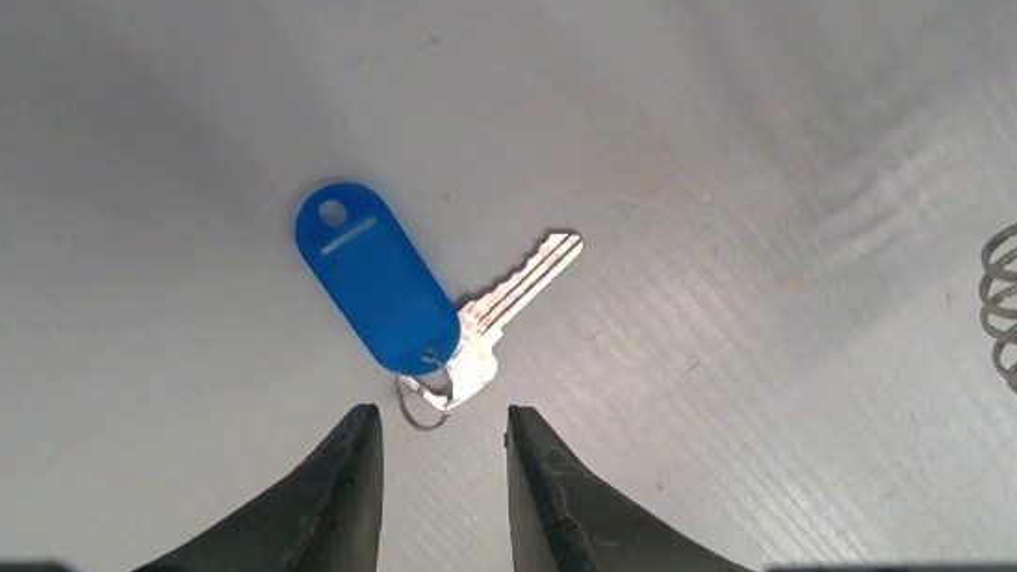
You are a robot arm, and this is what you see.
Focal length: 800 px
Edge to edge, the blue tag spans 0.022 m.
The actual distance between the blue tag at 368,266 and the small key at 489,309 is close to 0.030 m.
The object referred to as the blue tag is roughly 0.050 m long.
